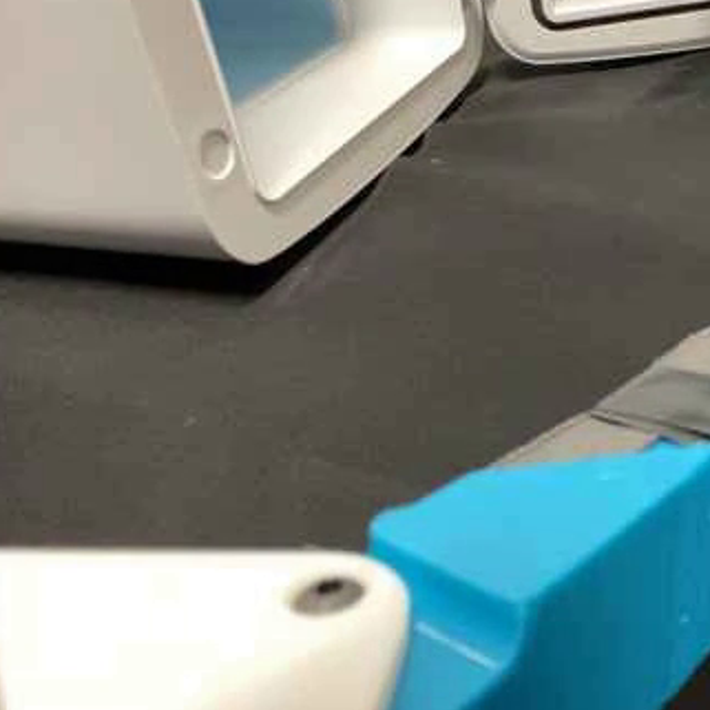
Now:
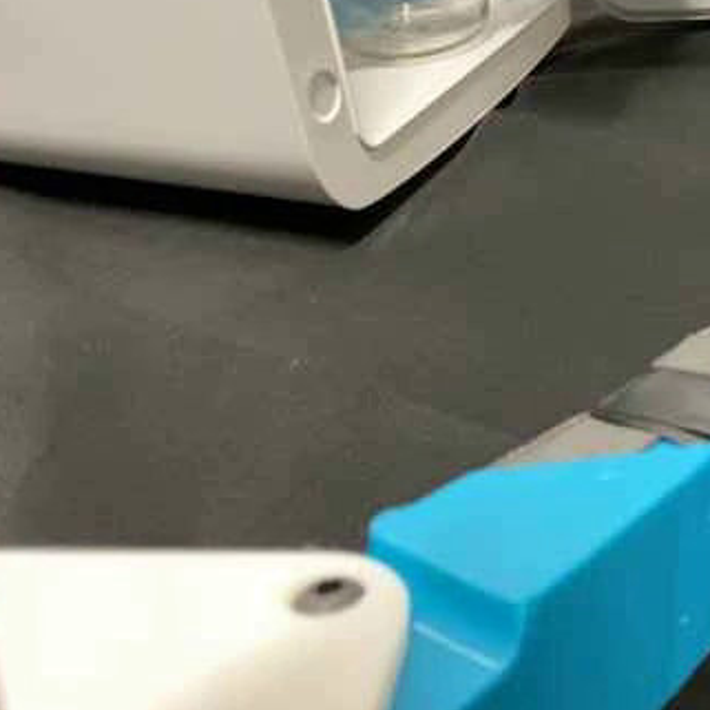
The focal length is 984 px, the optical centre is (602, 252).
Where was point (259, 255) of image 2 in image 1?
[157, 316]
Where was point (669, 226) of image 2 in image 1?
[569, 266]
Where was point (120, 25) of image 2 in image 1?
[3, 92]
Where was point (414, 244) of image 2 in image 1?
[316, 296]
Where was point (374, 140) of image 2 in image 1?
[273, 194]
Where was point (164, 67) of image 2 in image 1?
[50, 132]
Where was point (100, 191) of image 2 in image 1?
out of view
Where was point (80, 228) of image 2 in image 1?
out of view
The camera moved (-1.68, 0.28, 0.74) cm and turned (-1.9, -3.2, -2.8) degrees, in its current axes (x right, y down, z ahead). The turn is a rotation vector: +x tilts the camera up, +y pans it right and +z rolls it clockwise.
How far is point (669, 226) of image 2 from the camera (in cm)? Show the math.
Same point in image 1: (569, 266)
Lens distortion: small
Corrected for the turn = (569, 266) rotated by (1.9, 3.2, 2.8) degrees = (624, 233)
Parallax in x = 624 - 669 = -45 px
Pixels from centre = 624 - 602 = 22 px
Depth = (focal length · move right - pixels from centre · move ahead) / parallax = (984 · (-1.68) - 22 · 0.74) / (-45) = (-1653.12 - 16.28) / (-45) = -1669.4 / (-45) = 37.1 cm
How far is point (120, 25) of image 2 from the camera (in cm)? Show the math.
Same point in image 1: (3, 92)
Lens distortion: too large to triangulate
Depth ≈ 34.6 cm
